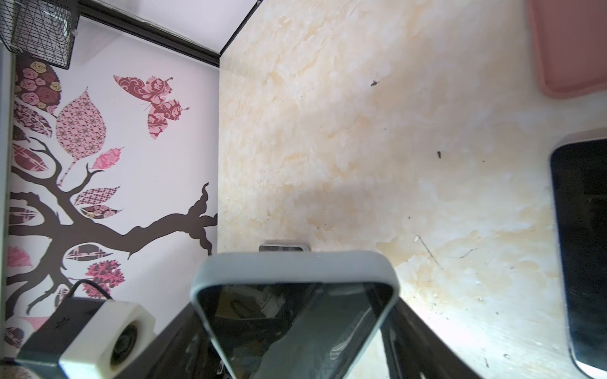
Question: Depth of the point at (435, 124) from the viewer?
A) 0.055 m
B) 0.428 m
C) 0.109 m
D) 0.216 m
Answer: D

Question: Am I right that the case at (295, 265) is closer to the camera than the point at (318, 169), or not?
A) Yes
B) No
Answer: A

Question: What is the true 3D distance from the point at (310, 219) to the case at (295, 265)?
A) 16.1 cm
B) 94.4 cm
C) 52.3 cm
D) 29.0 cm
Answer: D

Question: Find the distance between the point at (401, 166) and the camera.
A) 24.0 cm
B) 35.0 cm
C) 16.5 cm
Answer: A

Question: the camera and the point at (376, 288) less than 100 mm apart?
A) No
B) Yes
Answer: B

